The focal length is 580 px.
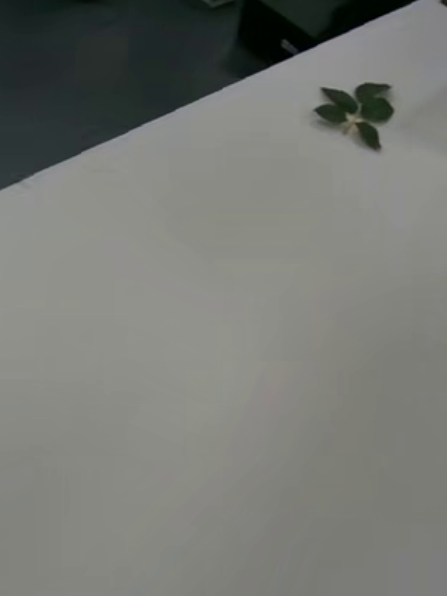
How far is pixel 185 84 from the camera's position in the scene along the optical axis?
2196mm

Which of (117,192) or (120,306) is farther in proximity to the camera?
(117,192)

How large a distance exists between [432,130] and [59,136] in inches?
55.54

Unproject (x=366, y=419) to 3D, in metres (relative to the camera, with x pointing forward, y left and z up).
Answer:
(0.451, -0.112, -0.096)

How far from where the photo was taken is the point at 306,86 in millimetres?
770

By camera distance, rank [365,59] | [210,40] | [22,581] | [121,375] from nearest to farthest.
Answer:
[22,581] < [121,375] < [365,59] < [210,40]

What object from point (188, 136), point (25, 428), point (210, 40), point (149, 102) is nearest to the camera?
point (25, 428)

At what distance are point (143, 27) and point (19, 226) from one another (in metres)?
2.148

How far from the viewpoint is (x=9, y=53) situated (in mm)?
2140

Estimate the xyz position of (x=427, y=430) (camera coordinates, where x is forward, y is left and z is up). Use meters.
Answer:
(0.454, -0.160, -0.105)

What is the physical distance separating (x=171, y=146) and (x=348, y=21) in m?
1.962

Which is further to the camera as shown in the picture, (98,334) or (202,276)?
(202,276)

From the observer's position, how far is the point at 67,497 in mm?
367

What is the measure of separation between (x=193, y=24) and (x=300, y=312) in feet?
7.521

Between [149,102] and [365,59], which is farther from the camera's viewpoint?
[149,102]

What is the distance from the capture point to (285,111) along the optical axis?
723mm

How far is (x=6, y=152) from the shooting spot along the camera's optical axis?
179.9cm

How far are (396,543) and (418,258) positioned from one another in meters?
0.298

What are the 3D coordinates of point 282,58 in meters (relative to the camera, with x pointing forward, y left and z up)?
(2.335, -0.222, 0.912)

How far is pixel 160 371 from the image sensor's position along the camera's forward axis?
446 mm

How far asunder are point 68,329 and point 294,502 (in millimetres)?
218

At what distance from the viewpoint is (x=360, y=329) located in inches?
20.16

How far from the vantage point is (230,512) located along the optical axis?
38.1 centimetres
